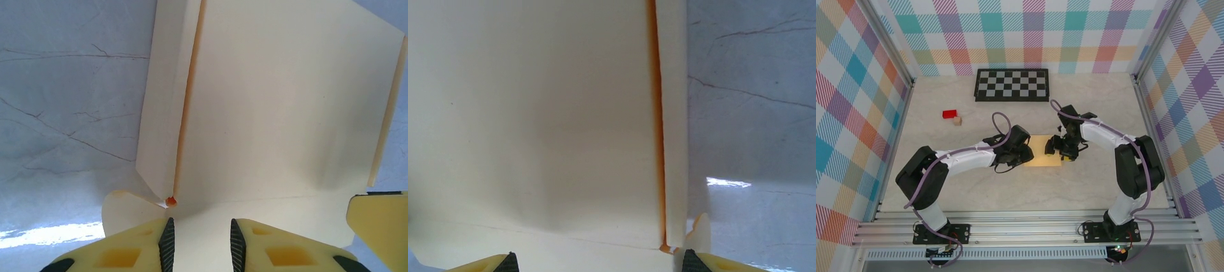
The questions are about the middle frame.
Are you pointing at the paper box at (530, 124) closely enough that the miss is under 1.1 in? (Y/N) N
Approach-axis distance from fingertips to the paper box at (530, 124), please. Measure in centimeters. 2.2 cm
